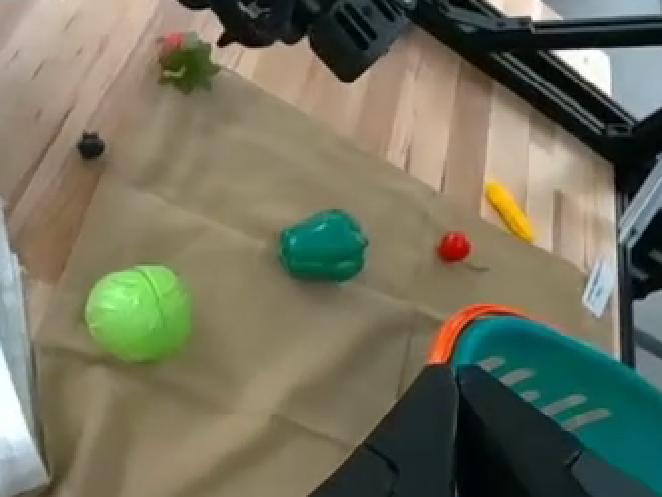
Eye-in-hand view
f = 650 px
For a two-finger grasp, how wide is the green pepper? About 5.4 cm.
